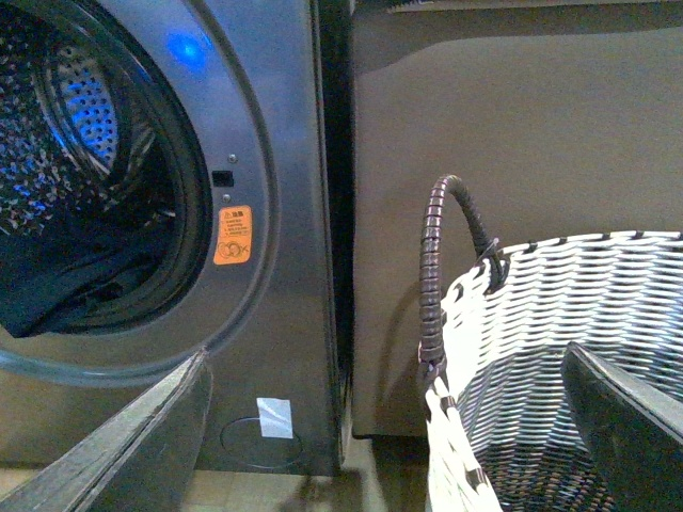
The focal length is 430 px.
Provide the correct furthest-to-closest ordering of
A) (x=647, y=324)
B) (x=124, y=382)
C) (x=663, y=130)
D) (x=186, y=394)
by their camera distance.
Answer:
(x=124, y=382) > (x=647, y=324) > (x=663, y=130) > (x=186, y=394)

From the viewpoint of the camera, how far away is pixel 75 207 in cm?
78.9

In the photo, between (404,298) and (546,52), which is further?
(404,298)

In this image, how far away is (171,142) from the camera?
35.3cm

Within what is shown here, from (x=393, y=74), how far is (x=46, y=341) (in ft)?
1.57

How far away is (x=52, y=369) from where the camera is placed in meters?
0.51

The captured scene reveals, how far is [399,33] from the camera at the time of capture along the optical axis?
1.038ft

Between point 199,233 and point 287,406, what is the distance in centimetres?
23.6

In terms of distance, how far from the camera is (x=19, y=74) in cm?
70.7

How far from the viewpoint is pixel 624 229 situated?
15.01 inches

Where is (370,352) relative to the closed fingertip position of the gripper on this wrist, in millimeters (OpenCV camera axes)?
(25, 83, 391)

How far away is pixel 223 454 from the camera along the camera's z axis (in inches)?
22.32

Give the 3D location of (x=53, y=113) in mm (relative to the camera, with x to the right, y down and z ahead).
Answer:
(-527, -270, 770)

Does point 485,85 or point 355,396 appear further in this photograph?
point 355,396

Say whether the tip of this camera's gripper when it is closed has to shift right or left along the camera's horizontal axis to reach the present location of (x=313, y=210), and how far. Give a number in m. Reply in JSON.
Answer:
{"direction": "left", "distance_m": 0.033}

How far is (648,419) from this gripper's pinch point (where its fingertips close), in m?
0.05

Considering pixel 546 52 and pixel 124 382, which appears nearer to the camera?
pixel 546 52

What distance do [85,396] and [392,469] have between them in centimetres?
41.4

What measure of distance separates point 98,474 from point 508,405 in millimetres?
441

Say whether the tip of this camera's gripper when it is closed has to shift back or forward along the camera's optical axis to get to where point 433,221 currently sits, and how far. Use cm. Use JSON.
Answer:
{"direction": "forward", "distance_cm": 12.3}

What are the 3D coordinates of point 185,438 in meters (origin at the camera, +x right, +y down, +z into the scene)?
(-0.031, 0.035, 0.084)

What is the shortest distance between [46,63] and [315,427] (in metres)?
0.76

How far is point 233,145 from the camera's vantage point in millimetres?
349

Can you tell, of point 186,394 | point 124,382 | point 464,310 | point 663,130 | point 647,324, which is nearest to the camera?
point 186,394

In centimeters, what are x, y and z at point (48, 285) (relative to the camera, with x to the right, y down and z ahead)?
(-33.4, 2.7, 47.9)

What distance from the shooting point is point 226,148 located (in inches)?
13.82

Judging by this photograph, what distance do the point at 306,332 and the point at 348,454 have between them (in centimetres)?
26.6
